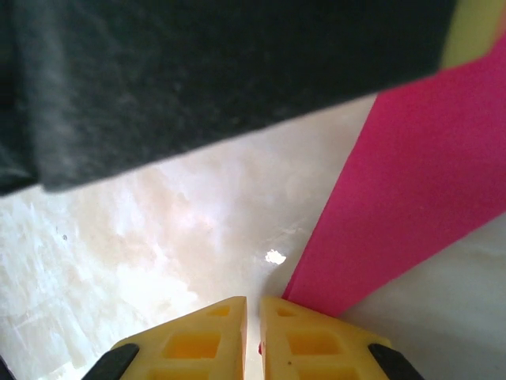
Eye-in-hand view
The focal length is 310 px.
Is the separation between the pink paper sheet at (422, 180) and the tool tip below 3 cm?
No.
